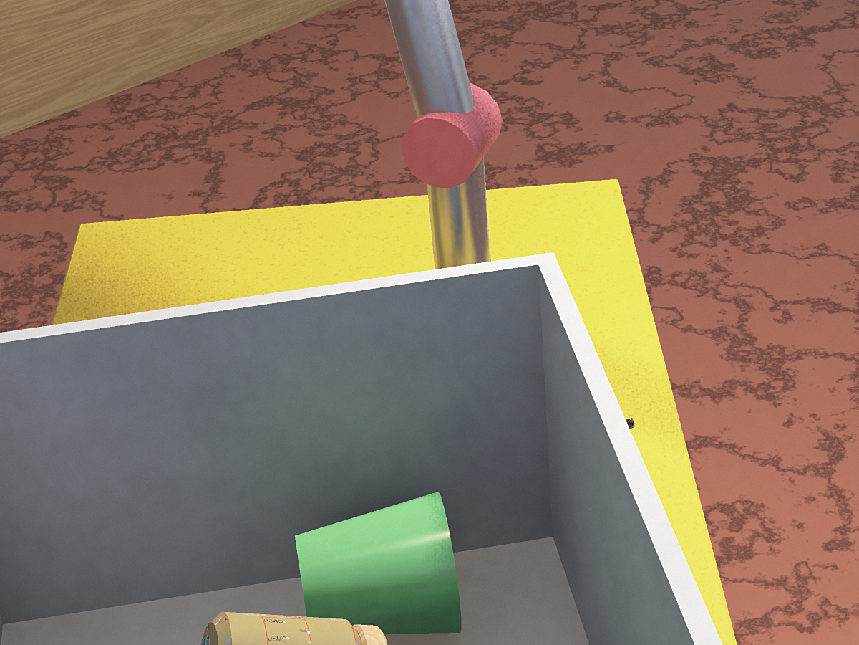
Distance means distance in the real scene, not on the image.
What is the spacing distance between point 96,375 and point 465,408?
237mm

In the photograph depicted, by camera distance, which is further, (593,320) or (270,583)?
(593,320)

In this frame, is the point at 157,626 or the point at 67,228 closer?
the point at 157,626

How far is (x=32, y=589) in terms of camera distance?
1190mm

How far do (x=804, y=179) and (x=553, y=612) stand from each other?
2.119 meters

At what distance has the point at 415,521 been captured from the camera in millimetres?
1120

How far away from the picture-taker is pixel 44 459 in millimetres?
1138

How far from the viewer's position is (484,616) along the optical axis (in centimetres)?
117.0

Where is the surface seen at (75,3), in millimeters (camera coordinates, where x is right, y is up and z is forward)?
(-702, 633, 3562)

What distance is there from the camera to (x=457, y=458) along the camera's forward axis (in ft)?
3.894

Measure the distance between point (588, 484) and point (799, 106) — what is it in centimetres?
248.1

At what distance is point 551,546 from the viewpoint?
48.23 inches

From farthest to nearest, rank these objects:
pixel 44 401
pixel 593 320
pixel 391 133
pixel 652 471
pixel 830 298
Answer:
pixel 391 133, pixel 830 298, pixel 593 320, pixel 652 471, pixel 44 401

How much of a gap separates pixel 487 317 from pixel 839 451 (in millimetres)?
1466

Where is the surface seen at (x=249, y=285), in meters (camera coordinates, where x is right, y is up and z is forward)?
(-0.156, 0.032, 1.560)

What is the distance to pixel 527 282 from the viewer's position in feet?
3.689

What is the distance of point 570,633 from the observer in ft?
3.773
